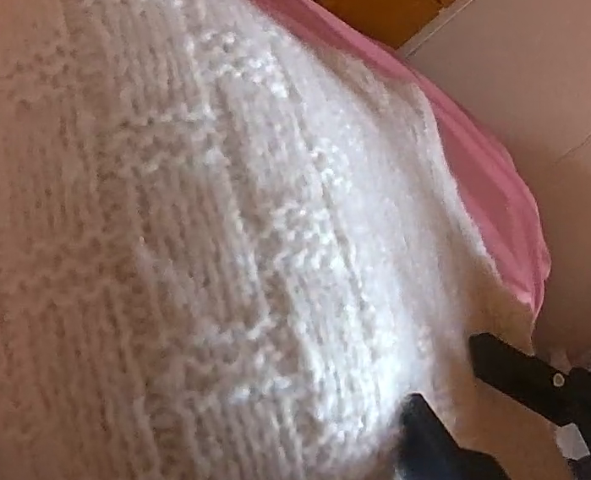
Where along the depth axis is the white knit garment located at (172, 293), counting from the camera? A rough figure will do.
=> Around 9 cm.
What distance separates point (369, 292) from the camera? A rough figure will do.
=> I'd say 12 cm.
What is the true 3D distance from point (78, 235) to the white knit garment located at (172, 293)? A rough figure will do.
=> approx 2 cm
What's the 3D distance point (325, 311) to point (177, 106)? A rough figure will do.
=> Roughly 5 cm in a straight line.
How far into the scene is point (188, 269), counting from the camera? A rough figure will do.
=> About 9 cm from the camera.
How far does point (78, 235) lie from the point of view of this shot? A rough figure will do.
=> 9 cm, roughly.
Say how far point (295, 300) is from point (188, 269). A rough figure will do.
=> Somewhere around 2 cm.
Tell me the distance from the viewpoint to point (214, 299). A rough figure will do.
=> It's roughly 9 cm from the lens.
